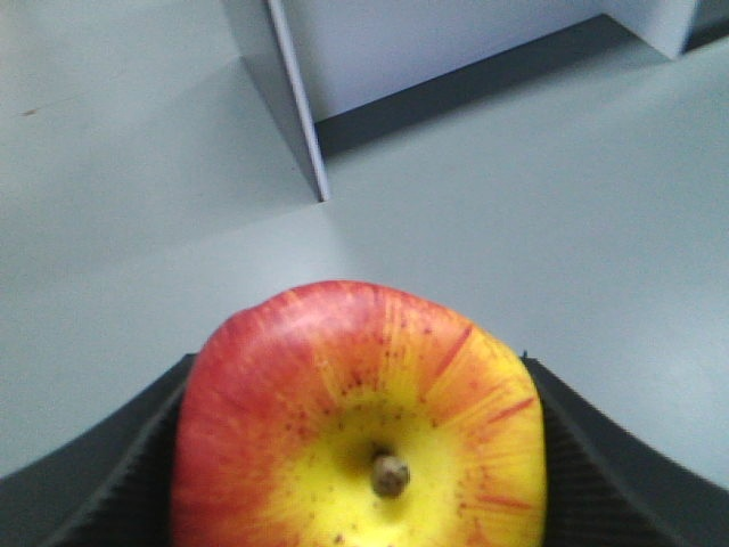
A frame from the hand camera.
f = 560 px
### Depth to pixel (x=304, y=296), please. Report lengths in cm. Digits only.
9.7

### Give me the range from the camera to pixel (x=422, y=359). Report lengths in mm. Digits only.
92

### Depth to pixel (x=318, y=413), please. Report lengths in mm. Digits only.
89

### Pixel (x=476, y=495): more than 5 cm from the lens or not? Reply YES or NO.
YES

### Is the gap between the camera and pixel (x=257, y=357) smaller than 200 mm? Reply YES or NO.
YES

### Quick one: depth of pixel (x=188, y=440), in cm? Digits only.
8.8

